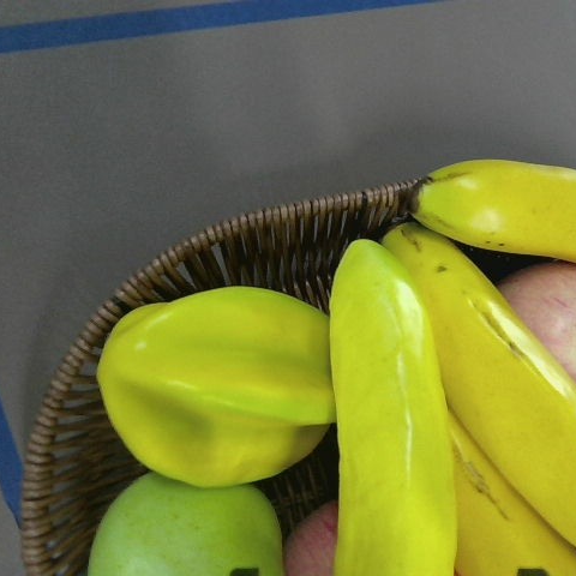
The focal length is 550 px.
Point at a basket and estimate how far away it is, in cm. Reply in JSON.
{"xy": [286, 249], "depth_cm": 23.3}
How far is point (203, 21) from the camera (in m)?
0.242
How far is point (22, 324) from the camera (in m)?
0.226
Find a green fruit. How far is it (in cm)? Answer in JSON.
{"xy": [168, 527], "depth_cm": 18.9}
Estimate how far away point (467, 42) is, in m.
0.288
